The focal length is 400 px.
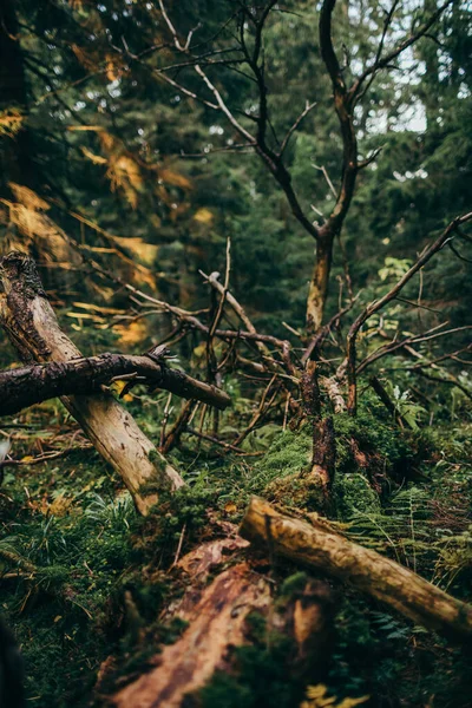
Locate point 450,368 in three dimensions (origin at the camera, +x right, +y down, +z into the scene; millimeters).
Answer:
(3899, 269, 7332)

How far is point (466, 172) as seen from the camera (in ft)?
25.2

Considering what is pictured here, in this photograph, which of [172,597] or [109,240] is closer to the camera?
[172,597]

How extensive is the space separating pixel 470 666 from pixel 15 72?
9887mm

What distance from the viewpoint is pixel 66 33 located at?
769 centimetres

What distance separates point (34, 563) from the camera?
2807mm

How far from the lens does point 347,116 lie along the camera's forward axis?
16.8ft

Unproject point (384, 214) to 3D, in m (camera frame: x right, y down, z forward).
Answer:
(3.55, -3.36, 9.66)

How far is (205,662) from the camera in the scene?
138cm

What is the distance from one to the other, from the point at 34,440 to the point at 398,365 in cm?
492

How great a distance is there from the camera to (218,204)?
11.0m

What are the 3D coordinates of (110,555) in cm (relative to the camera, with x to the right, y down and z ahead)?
(-81, 129, 259)

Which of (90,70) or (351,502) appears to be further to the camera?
(90,70)

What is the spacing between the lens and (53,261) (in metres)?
7.38

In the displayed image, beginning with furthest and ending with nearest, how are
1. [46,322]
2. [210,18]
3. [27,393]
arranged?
1. [210,18]
2. [46,322]
3. [27,393]

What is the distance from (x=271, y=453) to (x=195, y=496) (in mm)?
1216

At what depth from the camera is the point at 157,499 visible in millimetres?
2273

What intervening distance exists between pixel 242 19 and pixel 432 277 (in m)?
5.30

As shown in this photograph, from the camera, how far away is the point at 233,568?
1821 millimetres

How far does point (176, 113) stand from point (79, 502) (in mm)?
10323

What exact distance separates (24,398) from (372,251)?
1151cm

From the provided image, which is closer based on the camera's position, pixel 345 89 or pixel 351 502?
pixel 351 502

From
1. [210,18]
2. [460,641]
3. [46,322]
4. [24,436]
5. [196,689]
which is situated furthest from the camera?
[210,18]
